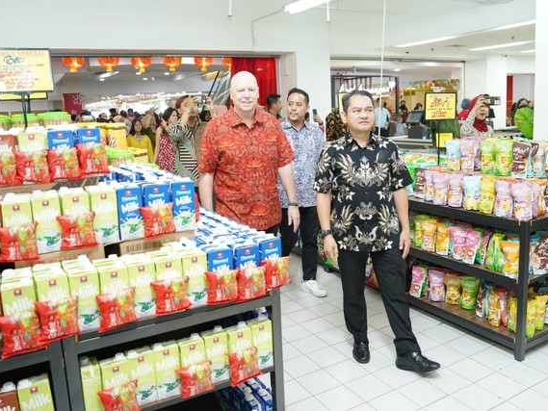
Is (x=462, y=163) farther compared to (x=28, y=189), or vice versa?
(x=462, y=163)

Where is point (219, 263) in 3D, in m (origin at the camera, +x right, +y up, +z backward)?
(-0.25, -0.26, -2.23)

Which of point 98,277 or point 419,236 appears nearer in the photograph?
point 98,277

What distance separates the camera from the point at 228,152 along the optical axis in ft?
11.1

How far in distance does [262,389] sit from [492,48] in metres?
12.5

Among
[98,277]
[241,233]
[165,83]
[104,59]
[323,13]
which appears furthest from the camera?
[165,83]

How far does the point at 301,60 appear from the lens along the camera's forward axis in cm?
912

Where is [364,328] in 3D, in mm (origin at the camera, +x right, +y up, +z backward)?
(616, -838, -3394)

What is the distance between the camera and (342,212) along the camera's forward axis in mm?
3140

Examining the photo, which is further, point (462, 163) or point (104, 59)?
point (104, 59)

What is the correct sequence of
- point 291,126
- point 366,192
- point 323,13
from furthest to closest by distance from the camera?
point 323,13 > point 291,126 > point 366,192

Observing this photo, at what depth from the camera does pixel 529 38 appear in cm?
1106

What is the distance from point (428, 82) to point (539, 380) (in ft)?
54.3

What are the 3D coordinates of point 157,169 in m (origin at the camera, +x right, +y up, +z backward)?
(-0.69, 0.21, -2.95)

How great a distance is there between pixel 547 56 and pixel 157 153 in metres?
3.95

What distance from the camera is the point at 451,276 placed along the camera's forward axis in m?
3.85

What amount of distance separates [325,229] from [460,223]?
1.25 metres

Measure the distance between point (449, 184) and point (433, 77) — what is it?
57.8ft

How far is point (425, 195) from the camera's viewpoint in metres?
3.93

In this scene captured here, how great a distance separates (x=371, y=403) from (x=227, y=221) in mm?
1359

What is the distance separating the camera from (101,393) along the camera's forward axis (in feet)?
6.67

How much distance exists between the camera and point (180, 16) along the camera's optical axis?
7.74m

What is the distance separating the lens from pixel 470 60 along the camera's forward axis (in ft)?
46.1
